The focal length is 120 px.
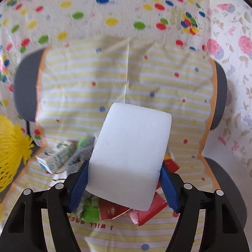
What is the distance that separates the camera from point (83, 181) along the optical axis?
0.091m

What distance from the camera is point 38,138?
402 mm

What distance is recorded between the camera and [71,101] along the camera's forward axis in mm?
298

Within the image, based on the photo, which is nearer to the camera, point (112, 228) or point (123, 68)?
point (112, 228)

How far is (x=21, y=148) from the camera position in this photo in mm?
127

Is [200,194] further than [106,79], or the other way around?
[106,79]

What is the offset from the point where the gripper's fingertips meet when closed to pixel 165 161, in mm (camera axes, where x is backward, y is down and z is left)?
(-43, 10, -63)

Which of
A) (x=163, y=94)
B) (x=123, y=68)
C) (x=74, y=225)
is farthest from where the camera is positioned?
(x=163, y=94)

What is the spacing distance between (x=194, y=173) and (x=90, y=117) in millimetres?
347

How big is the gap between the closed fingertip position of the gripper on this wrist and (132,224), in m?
0.148

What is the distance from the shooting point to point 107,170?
0.102 meters

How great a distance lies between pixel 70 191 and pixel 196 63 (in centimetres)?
41.9

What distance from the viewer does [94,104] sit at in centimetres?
30.2

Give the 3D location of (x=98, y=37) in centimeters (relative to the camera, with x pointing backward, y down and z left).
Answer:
(-26.5, -25.3, 7.5)

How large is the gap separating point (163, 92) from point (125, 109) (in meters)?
0.224

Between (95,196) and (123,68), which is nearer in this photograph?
(95,196)

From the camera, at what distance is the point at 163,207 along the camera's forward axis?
15.9cm

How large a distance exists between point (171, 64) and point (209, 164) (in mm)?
341

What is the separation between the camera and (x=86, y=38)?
26.6 cm

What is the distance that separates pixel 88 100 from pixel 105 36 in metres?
0.196

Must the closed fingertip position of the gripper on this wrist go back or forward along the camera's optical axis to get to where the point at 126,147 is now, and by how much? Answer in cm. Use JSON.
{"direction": "back", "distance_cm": 1.9}

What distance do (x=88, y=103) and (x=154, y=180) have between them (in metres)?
0.261

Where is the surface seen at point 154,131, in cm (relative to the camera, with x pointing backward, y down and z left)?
(-11.1, 0.5, -2.7)

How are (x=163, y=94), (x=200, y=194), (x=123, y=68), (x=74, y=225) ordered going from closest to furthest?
(x=200, y=194) → (x=74, y=225) → (x=123, y=68) → (x=163, y=94)

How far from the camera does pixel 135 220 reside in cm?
17.1

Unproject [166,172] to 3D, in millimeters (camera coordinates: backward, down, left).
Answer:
(-91, 39, -35)

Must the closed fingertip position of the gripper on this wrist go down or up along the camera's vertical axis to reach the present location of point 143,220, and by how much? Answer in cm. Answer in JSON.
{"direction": "down", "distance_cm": 12.7}
